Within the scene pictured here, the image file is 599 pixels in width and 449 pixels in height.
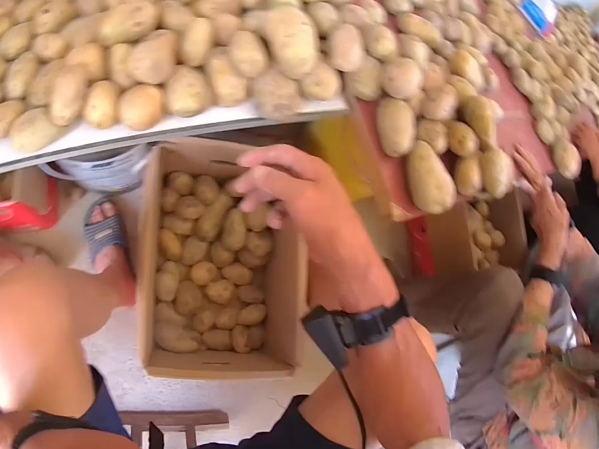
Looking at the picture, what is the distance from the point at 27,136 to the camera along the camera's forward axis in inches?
12.81

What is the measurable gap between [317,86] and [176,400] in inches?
28.45

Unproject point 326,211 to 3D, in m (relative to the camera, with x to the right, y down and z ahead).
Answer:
(0.025, -0.012, 0.321)

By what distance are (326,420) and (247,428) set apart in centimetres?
47.9

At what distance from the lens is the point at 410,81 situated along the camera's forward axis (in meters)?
0.485

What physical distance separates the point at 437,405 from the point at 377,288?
154 mm

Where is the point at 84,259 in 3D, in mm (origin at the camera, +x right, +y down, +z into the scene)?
(-469, 84, 672)

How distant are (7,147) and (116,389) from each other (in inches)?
23.23

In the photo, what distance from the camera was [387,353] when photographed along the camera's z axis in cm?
33.7

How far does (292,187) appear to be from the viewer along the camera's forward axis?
332 millimetres

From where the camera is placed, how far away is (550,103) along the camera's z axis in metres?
0.737

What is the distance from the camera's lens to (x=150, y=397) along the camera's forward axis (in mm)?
691

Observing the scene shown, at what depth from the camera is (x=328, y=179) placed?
1.096 feet

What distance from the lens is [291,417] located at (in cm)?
44.4

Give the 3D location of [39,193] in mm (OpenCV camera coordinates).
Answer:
(-492, -54, 539)

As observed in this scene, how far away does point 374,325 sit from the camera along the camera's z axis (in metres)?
0.326
